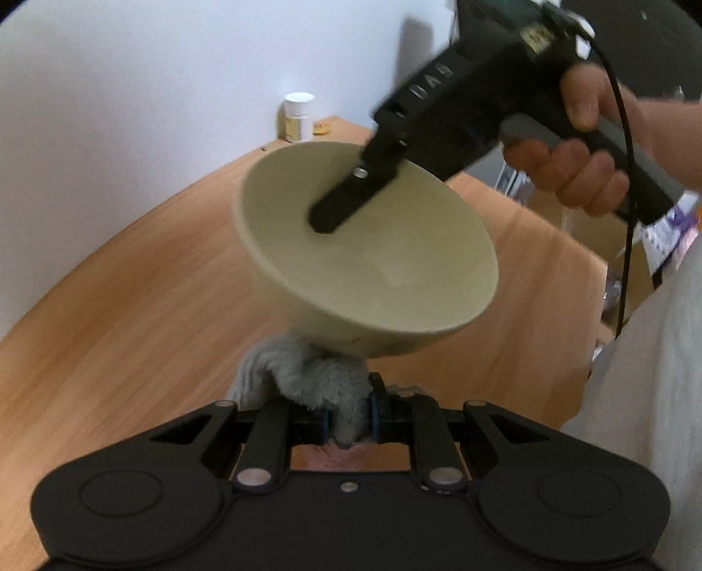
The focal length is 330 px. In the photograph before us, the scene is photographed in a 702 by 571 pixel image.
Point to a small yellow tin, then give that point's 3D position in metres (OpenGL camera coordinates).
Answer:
[321,128], at (-0.053, 0.269, -0.472)

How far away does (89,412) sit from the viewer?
19.8 cm

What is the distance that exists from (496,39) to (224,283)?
280mm

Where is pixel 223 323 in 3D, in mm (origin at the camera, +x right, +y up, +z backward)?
(-111, -20, -264)

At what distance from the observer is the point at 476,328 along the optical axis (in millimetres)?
282

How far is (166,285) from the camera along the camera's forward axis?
0.280m

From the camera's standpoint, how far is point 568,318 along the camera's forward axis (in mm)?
300

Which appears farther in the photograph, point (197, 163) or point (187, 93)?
point (197, 163)

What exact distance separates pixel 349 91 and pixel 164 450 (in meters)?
0.601

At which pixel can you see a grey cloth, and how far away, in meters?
(307, 378), 0.100 meters

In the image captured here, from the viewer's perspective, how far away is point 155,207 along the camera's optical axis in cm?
34.3

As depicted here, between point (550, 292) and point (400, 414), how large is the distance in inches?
11.89

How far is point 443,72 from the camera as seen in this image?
0.400ft

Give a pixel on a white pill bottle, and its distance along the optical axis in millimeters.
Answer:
[299, 117], 417 millimeters

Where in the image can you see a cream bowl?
(395, 272)

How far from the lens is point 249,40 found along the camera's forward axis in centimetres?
29.7

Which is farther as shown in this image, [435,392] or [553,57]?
[435,392]

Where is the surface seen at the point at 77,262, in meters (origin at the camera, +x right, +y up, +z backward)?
(-0.319, 0.042, -0.277)

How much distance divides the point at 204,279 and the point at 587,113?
322 mm

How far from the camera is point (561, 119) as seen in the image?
0.138m

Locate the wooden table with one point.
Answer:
(132, 308)

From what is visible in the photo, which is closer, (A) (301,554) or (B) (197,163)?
(A) (301,554)
